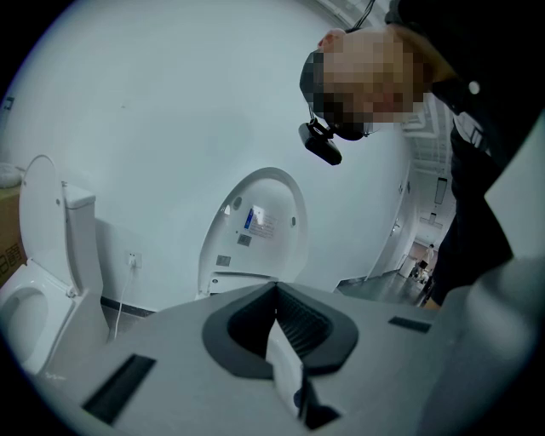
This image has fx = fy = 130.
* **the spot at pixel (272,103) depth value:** 45.0 cm
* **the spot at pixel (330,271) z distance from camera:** 101.7 cm
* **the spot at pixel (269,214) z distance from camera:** 53.1 cm
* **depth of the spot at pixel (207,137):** 40.6 cm
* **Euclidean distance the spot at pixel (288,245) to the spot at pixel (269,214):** 17.8 cm
